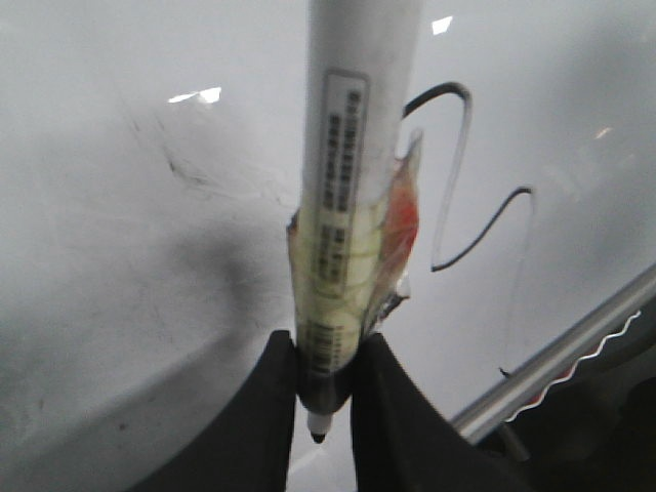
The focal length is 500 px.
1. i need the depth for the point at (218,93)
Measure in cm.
13.3 centimetres
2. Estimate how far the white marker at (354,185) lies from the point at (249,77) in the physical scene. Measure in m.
0.078 metres
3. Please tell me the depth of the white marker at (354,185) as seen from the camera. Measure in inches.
2.8 inches
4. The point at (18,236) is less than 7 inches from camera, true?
yep
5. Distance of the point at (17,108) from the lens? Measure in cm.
11.1 centimetres
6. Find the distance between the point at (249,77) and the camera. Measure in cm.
13.6 centimetres
